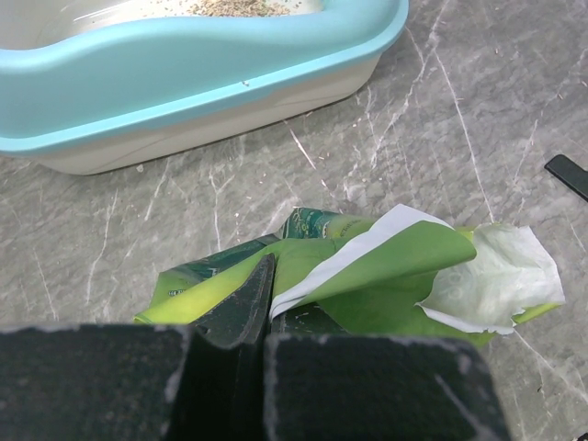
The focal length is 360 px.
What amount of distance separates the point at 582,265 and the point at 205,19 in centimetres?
41.7

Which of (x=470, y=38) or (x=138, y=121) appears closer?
(x=138, y=121)

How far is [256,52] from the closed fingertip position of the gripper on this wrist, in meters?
0.242

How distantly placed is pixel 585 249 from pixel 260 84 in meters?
0.357

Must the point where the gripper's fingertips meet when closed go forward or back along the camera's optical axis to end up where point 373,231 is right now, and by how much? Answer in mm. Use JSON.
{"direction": "back", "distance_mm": 25}

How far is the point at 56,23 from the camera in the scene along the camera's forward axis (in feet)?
1.611

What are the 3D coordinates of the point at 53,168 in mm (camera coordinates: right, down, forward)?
(-261, -59, 389)

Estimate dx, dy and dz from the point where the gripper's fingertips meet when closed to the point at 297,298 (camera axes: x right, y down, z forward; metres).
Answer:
(0.007, 0.002, -0.053)

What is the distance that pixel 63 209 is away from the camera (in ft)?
1.343

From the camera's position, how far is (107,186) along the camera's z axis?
0.416 metres

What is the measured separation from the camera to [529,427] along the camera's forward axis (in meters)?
0.301

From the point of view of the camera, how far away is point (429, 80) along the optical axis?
44.2 centimetres

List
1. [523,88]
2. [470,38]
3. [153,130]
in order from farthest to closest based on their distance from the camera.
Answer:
[470,38]
[523,88]
[153,130]

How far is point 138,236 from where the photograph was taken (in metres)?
0.391

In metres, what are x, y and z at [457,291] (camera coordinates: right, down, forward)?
(0.082, 0.034, 0.178)

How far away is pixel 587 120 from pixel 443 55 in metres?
0.181

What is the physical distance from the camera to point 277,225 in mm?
384

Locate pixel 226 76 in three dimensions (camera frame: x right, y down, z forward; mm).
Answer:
(-61, -135, 330)

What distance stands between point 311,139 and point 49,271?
32.4 cm

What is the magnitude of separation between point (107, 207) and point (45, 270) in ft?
0.302

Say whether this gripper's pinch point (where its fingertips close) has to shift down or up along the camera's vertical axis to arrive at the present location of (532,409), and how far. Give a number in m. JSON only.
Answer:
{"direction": "down", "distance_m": 0.143}

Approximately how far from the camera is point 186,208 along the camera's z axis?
1.310ft

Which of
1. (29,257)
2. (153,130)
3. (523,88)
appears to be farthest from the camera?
(523,88)

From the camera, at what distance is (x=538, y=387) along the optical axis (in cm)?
31.1

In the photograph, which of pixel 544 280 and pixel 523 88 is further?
pixel 523 88

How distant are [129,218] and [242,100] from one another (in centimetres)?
18.3

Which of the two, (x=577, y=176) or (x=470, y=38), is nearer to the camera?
(x=577, y=176)
